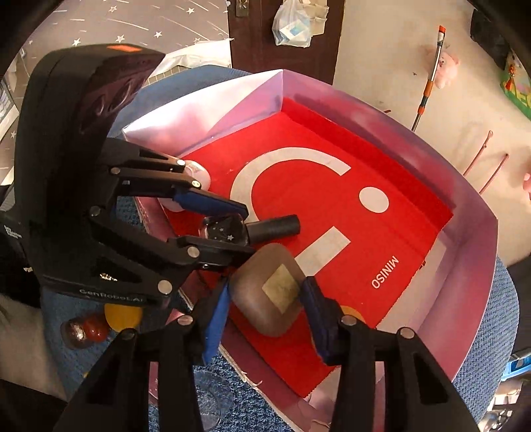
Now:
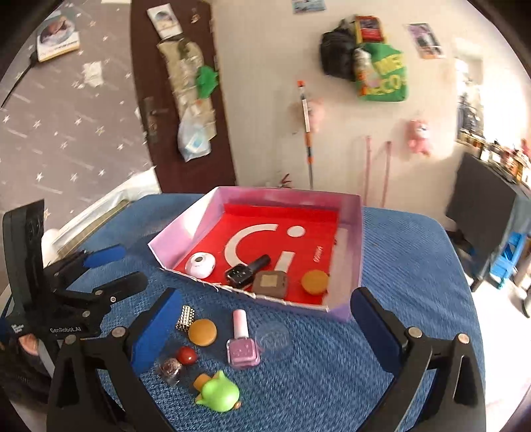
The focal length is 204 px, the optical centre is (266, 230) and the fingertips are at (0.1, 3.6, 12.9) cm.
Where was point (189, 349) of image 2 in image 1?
[97, 323]
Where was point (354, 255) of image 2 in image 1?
[441, 309]
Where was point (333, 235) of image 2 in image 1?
[426, 247]
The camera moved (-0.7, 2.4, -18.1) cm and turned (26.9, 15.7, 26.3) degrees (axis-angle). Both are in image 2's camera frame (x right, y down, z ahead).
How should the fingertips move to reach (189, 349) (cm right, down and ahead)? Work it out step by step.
Same point in image 1: (97, 323)
Lens distortion: too large to triangulate
Depth by eye ≈ 20.1 cm
Right of the camera ≈ -9.2 cm
Down from the camera ≈ 14.1 cm
From the fingertips = (right, down, depth) − fingertips = (-9.2, 14.1, 20.1) − (0.1, 3.6, 12.9) = (-9.3, 10.5, 7.2) cm
Would closing now pinch that exact spot? no
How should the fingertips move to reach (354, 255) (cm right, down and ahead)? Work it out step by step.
Same point in image 1: (441, 309)
Lens distortion: large, but it has little effect on this depth
With the camera's turn undone = (441, 309) rotated by (-26.9, -15.7, -26.3) degrees = (422, 328)
Parallax in y = 328 − 255 = 73 px
Pixels from centre = 328 − 230 = 98 px
Depth = (focal length × move down − pixels from centre × move ahead) / parallax = (204 × 2.4 − 98 × (-18.1)) / 73 = (489.6 − (-1773.8)) / 73 = 2263.4 / 73 = 31.0 cm
Right of the camera ≈ 14.5 cm
Down from the camera ≈ 4.0 cm
From the fingertips = (right, down, depth) − fingertips = (14.5, 4.0, 31.0) − (0.1, 3.6, 12.9) = (14.4, 0.4, 18.1) cm
Would closing now pinch that exact spot? no
